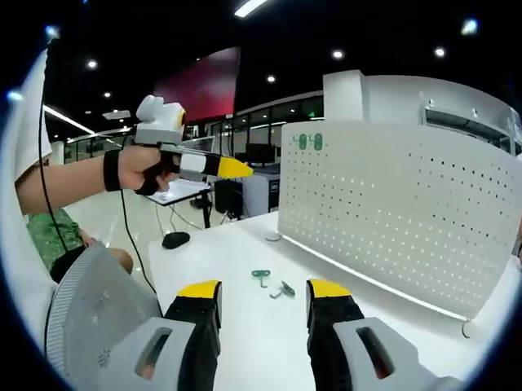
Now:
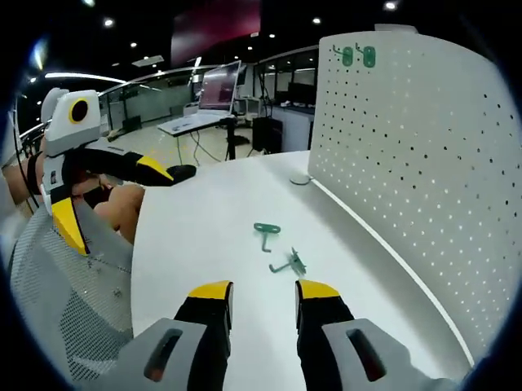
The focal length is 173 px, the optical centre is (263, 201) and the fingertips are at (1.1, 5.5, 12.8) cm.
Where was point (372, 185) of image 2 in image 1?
[334, 234]
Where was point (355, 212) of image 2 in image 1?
[324, 255]
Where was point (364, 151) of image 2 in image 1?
[323, 211]
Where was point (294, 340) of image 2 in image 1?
[305, 341]
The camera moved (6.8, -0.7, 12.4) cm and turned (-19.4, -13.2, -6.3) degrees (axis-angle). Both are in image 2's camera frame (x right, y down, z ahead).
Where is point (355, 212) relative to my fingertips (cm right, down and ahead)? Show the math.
Same point in image 1: (324, 255)
Lens distortion: too large to triangulate
Estimated depth ~ 31.7 cm
Right of the camera ~ 18.7 cm
Down from the camera ~ 2.2 cm
Offset = (right, down, depth) - fingertips = (18.7, 2.2, 31.7) - (1.1, 5.5, 12.8) = (17.6, -3.3, 18.9) cm
Is that point where the fingertips would close? no
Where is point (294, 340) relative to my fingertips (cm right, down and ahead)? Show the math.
Same point in image 1: (305, 341)
Lens distortion: too large to triangulate
Estimated depth ~ 14.4 cm
Right of the camera ~ 3.5 cm
Down from the camera ~ 15.7 cm
Offset = (right, down, depth) - fingertips = (3.5, 15.7, 14.4) - (1.1, 5.5, 12.8) = (2.4, 10.2, 1.6) cm
Is that point where the fingertips would close? no
